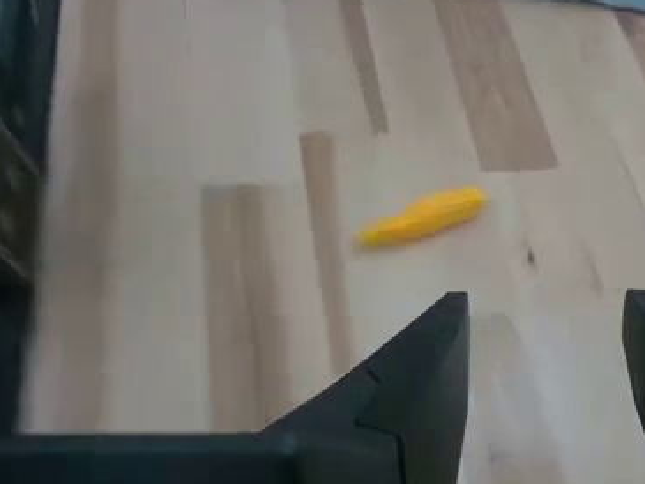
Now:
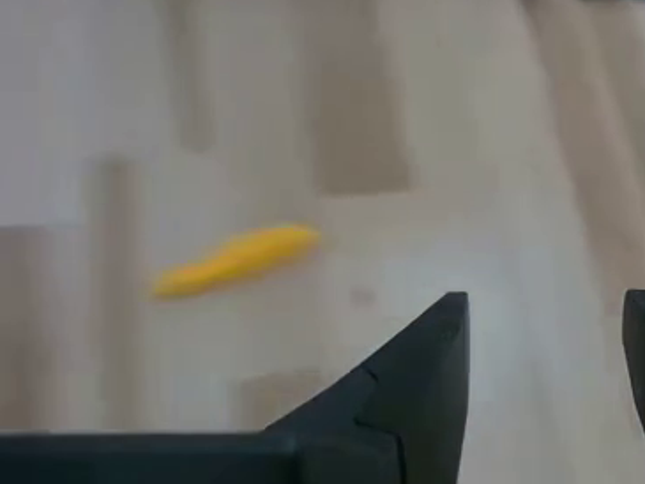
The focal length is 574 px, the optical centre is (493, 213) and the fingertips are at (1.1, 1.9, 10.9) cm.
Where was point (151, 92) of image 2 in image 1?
[340, 85]
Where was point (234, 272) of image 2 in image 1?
[424, 224]
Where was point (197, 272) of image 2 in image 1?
[389, 227]
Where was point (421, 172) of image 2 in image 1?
[563, 154]
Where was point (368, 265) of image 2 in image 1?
[527, 228]
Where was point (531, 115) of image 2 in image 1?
out of view
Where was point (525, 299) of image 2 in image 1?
out of view
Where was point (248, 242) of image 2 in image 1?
[428, 204]
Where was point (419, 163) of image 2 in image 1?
[560, 147]
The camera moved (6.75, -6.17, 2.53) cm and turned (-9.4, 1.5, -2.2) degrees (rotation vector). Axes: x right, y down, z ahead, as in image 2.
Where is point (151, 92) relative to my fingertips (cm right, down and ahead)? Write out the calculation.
Match in image 1: (340, 85)
Lens distortion: small
With the camera's turn undone = (340, 85) rotated by (9.4, -1.5, 2.2) degrees = (322, -27)
Shift in x = 322 - 151 = 171 px
Pixels from centre = 322 - 493 = -171 px
Depth = (focal length · move right - pixels from centre · move ahead) / shift = (574 · 6.75 - (-171) · 2.53) / 171 = (3874.5 - (-432.63)) / 171 = 4307.13 / 171 = 25.2 cm
Right of the camera ≈ -15.3 cm
Down from the camera ≈ -5.4 cm
From the fingertips = (right, down, depth) - fingertips = (-15.3, -5.4, 25.2) - (1.1, 1.9, 10.9) = (-16.4, -7.3, 14.3) cm
Between the fingers? no
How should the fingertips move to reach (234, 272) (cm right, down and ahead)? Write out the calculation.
Match in image 1: (424, 224)
Lens distortion: small
With the camera's turn undone = (424, 224) rotated by (9.4, -1.5, 2.2) degrees = (409, 126)
Shift in x = 409 - 234 = 175 px
Pixels from centre = 409 - 493 = -84 px
Depth = (focal length · move right - pixels from centre · move ahead) / shift = (574 · 6.75 - (-84) · 2.53) / 175 = (3874.5 - (-212.52)) / 175 = 4087.02 / 175 = 23.4 cm
Right of the camera = (x - centre x) · depth / focal length = (234 - 493) · 23.4 / 574 = -10.6 cm
Down from the camera = (y - centre y) · depth / focal length = (272 - 213) · 23.4 / 574 = 2.4 cm
From the fingertips = (right, down, depth) - fingertips = (-10.6, 2.4, 23.4) - (1.1, 1.9, 10.9) = (-11.7, 0.5, 12.5) cm
Between the fingers? no
